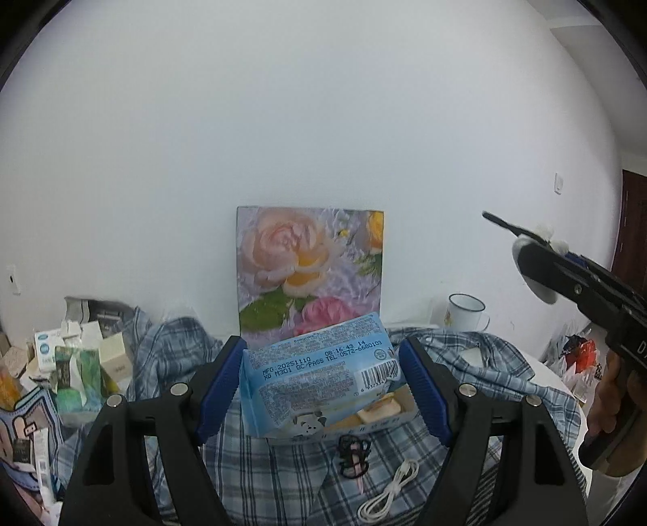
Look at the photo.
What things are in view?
Wipes pack, floral picture, mug, cables, plaid cloth, small boxes

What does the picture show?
A gripper with two dark jaws faces a light-blue wipes pack on a table with a plaid cloth, with a floral picture against the white wall behind.

How much is the distance from pixel (481, 422) to the light-blue plastic tissue pack located at (319, 375)?
2.6 inches

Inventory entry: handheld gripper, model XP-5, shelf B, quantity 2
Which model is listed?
XP-5

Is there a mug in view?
Yes, a white one.

